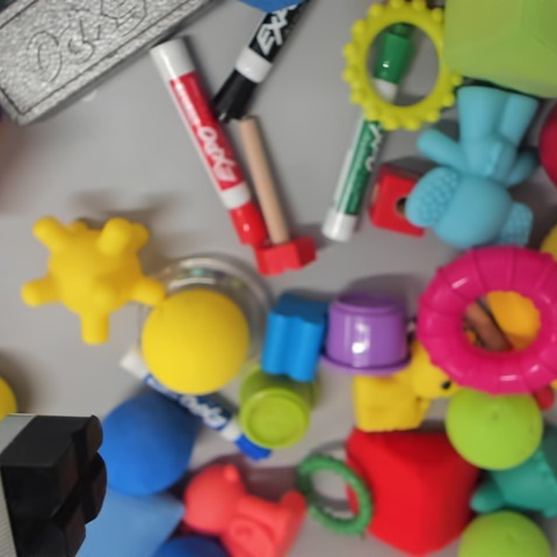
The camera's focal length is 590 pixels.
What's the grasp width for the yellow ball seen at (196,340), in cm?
About 6.1 cm across.
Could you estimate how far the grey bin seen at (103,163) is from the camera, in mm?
Looks like 349 mm.
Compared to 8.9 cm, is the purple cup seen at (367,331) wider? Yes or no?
No.
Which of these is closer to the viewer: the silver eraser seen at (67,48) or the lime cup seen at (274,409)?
I'd say the silver eraser.
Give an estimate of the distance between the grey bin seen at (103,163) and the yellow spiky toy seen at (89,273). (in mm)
70 mm
